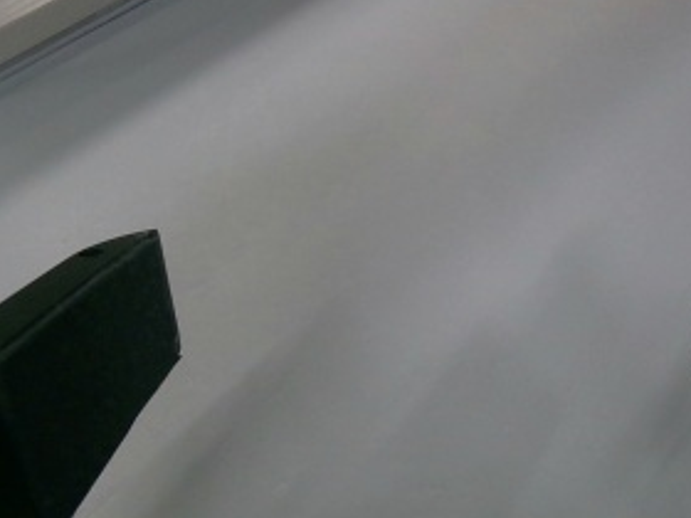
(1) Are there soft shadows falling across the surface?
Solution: Yes, there are.
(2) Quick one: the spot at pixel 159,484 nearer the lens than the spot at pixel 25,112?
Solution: Yes
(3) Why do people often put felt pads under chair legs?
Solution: Felt pads help keep chair legs from scratching the floor and make them quieter to move.
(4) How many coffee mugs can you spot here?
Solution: None
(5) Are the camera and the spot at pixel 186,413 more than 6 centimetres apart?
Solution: Yes
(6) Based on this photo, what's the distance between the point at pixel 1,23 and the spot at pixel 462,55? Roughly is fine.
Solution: 14 centimetres
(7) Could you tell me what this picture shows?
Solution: It shows a mostly bare, pale grey surface with soft shadows, a dark gripper-like part at the lower left, and a light-coloured edge in the top left corner.
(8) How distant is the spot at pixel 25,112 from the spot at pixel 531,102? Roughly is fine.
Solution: 15 centimetres
